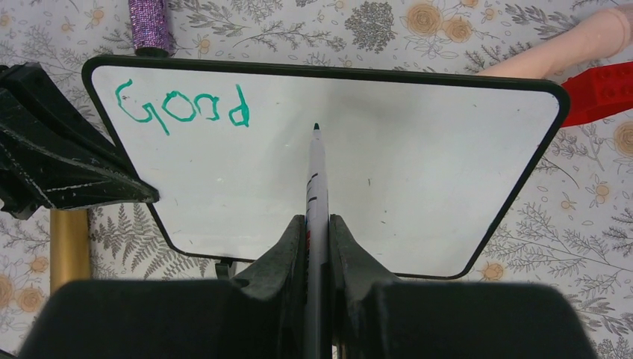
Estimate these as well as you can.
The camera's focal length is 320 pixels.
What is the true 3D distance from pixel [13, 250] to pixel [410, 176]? Roughly 44.5 centimetres.
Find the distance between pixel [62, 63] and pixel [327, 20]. Roughly 32.1 centimetres.
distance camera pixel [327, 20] Roughly 37.3 centimetres.
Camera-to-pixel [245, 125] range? Roughly 21.6 centimetres.
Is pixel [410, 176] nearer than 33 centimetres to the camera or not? Yep.
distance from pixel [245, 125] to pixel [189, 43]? Roughly 23.0 centimetres.
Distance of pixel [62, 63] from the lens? Roughly 38.3 centimetres.
